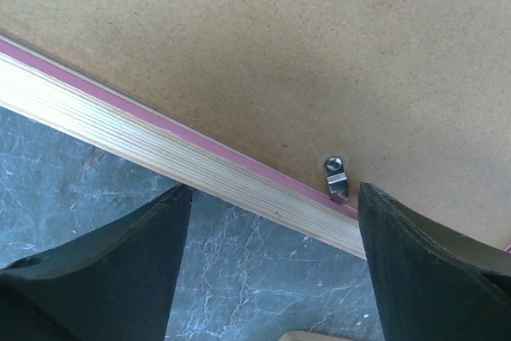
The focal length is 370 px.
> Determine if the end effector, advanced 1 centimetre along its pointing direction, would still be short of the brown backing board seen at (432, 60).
yep
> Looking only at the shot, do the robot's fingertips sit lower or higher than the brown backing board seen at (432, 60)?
The robot's fingertips are lower in the shot.
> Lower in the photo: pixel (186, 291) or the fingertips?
Pixel (186, 291) is lower in the photo.
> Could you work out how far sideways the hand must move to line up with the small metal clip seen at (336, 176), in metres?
I'd say 0.026 metres right.
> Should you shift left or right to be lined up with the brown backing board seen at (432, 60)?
Hmm, right.
